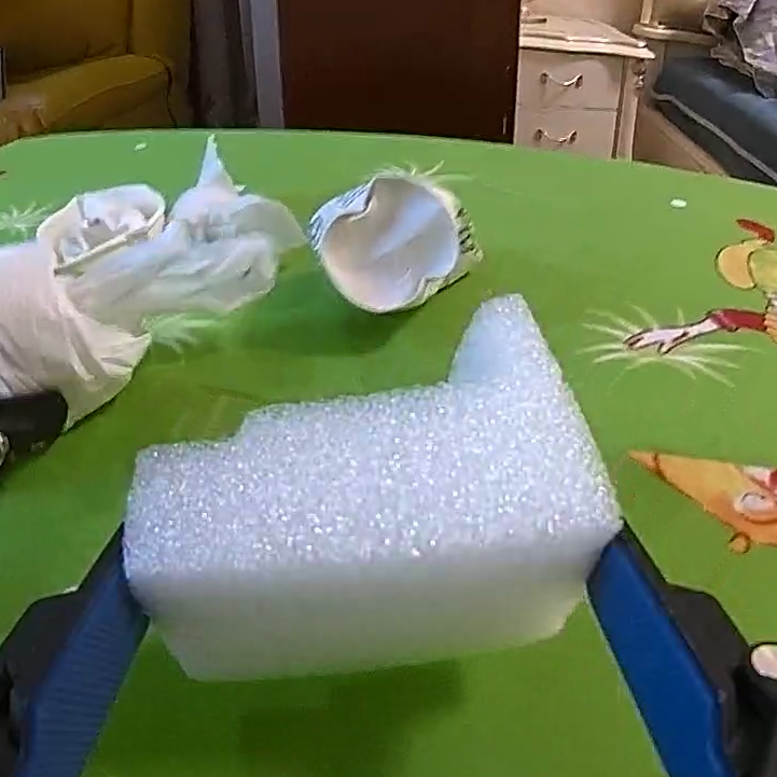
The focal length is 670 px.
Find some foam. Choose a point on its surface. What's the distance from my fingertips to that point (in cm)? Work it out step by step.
Where the fingertips would meet: at (382, 543), depth ≈ 12.9 cm
Foam: at (364, 523), depth ≈ 10.1 cm
Forward = object depth − fingertip depth = 10.1 − 12.9 = -2.8 cm
Right of the fingertips ≈ -0.3 cm
Down from the fingertips ≈ -1.1 cm
Total distance = √(forward² + right² + down²) = √((-2.8)² + (-0.3)² + (-1.1)²) = 3.0 cm
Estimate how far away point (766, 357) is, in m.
0.246
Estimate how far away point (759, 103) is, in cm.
116.7
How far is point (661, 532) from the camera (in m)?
0.180
